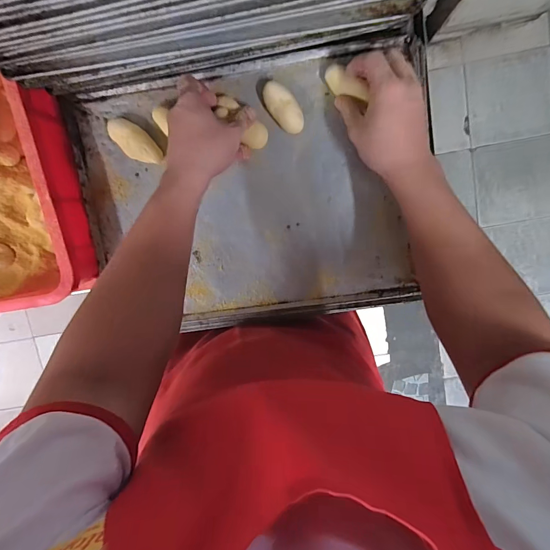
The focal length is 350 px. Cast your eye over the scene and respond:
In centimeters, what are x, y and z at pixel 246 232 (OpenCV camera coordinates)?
(-4.0, -5.9, 49.2)

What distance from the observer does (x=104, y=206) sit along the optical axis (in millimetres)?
492

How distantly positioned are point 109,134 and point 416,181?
388 millimetres

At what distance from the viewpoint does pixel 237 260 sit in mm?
500

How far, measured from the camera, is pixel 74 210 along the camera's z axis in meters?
0.491

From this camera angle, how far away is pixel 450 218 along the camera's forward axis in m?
0.352

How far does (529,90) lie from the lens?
1.331 m

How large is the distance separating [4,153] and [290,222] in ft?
1.349

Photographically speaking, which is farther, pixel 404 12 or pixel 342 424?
pixel 404 12

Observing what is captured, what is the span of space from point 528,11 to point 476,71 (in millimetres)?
204

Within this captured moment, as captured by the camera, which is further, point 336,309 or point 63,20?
point 336,309

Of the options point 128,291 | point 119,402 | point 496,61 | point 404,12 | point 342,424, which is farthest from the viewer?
point 496,61

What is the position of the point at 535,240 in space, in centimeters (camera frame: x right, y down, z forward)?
(102.5, -13.6, 140.4)

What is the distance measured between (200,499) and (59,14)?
405 mm

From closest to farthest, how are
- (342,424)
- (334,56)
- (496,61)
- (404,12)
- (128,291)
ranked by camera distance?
(342,424)
(128,291)
(404,12)
(334,56)
(496,61)

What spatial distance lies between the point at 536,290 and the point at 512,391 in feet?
4.803

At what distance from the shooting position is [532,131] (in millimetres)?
1342

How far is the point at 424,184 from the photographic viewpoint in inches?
14.35

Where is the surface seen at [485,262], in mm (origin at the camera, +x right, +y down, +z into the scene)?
(197, -12, 334)

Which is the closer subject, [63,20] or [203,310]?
[63,20]

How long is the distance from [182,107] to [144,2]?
9.3 cm

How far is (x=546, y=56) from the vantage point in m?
1.321

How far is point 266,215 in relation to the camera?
1.597 feet
